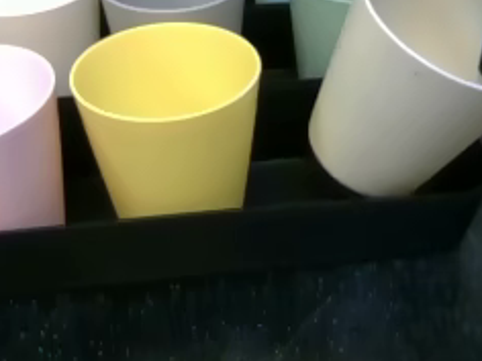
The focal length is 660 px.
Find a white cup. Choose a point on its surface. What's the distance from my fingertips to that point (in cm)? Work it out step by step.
Where the fingertips would meet: at (254, 334), depth ≈ 9.6 cm
White cup: at (401, 98), depth ≈ 24.0 cm
Ahead = object depth - fingertip depth = 24.0 - 9.6 = 14.4 cm
Right of the fingertips ≈ 5.3 cm
Down from the fingertips ≈ -3.2 cm
Straight-line distance = sqrt(ahead^2 + right^2 + down^2) = sqrt(14.4^2 + 5.3^2 + (-3.2)^2) = 15.7 cm
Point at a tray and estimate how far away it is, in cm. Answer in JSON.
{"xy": [225, 245], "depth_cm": 26.9}
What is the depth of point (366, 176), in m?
0.275
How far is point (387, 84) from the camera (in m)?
0.241
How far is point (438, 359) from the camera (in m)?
0.249
